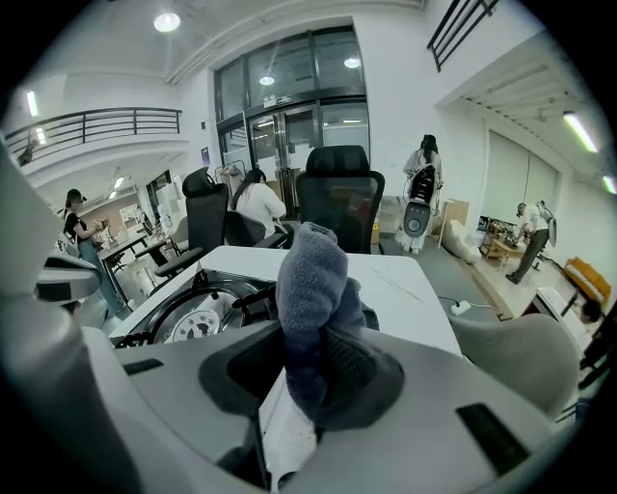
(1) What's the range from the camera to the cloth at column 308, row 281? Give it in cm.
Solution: Somewhere near 8.8 centimetres.
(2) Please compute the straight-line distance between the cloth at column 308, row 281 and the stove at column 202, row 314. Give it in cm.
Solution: Straight line: 16.7 centimetres.
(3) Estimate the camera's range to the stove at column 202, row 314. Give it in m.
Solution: It's about 0.159 metres away.
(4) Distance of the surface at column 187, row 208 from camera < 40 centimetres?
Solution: no
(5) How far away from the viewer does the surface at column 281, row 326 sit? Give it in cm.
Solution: Approximately 9.3 centimetres.
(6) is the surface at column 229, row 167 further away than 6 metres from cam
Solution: no
